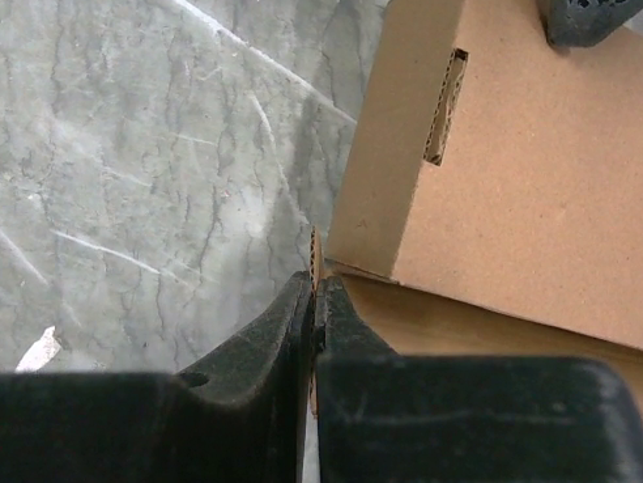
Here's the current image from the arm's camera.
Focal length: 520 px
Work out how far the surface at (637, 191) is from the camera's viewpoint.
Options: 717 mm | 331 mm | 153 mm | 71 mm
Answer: 153 mm
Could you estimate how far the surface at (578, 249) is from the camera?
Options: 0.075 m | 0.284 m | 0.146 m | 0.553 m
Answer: 0.146 m
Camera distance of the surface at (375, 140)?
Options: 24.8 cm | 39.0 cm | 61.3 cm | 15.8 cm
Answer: 15.8 cm
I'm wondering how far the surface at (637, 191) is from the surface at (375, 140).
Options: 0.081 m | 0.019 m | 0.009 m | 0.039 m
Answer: 0.081 m
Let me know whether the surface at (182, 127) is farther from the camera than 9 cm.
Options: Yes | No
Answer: Yes
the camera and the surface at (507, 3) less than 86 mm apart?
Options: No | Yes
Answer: No
